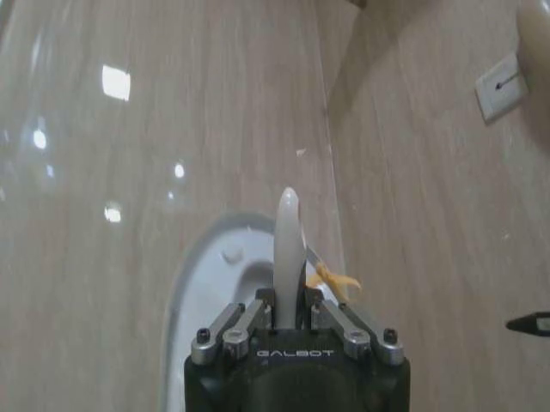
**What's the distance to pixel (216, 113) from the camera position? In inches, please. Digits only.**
39.7

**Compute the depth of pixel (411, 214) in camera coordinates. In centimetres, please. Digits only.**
88.0

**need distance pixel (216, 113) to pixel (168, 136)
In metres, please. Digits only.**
0.192

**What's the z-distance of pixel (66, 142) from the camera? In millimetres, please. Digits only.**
736

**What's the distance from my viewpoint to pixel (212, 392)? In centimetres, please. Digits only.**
10.8

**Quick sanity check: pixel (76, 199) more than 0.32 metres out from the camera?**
Yes

